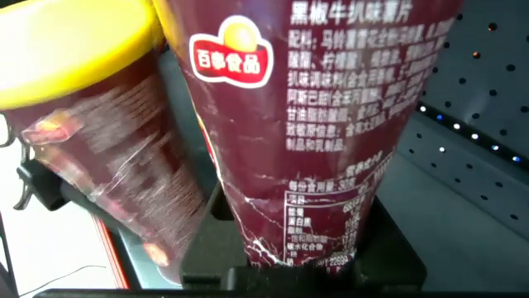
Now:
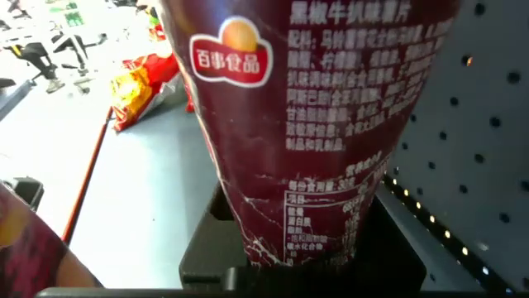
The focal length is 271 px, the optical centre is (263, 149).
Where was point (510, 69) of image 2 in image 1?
out of view
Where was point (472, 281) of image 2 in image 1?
[420, 116]
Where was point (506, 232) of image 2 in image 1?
[438, 76]
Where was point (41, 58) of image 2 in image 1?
out of view
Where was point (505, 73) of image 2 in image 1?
out of view
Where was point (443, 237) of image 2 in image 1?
hidden
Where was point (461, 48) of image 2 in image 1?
out of view
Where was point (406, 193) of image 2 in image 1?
hidden
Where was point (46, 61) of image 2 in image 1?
out of view
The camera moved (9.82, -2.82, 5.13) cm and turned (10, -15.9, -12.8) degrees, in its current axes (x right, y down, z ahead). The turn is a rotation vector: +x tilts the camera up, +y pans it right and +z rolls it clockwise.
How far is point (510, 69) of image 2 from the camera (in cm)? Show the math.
Match in image 1: out of view, so can't triangulate
Estimated depth ≈ 11.9 cm
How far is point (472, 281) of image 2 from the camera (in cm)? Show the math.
Match in image 1: (420, 116)
Lens distortion: small
Corrected for the turn = (420, 116) rotated by (-10, 15.9, 12.8) degrees = (543, 216)
Disparity in x = 543 − 472 = 71 px
Pixels from centre = 543 − 263 = 280 px
Depth = (focal length × move right − pixels from centre × move ahead) / disparity = (271 × 9.82 − 280 × 5.13) / 71 = (2661.22 − 1436.4) / 71 = 1224.82 / 71 = 17.3 cm
